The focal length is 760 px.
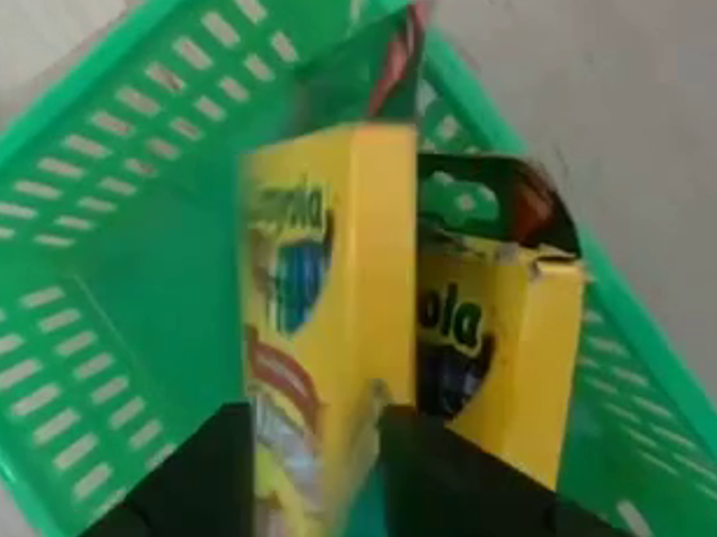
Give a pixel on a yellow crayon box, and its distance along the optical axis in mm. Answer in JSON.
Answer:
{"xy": [314, 293], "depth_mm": 112}

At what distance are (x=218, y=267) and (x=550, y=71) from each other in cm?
8.9

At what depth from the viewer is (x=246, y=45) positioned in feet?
0.490

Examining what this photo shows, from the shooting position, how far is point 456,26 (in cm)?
18.1

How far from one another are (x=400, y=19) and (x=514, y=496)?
0.070m

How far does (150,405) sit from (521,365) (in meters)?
0.106

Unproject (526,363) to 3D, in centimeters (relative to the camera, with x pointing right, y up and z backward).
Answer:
(2.5, -1.4, -11.8)

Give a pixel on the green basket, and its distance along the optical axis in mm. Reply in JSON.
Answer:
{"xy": [94, 197], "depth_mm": 168}

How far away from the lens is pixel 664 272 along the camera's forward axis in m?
0.183

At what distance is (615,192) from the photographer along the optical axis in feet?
0.597

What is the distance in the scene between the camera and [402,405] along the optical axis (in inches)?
4.11

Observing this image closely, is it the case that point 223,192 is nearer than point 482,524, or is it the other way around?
point 482,524

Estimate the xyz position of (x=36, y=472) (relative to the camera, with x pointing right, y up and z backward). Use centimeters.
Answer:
(-6.4, -4.1, -14.2)

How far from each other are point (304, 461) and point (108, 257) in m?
0.099

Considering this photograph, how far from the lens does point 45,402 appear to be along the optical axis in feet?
0.512

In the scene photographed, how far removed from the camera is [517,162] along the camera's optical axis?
0.391 feet

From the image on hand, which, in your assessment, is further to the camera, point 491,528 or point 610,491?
point 610,491

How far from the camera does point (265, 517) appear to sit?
12.5 centimetres

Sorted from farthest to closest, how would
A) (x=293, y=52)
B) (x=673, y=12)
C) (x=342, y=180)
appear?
(x=673, y=12) > (x=293, y=52) > (x=342, y=180)
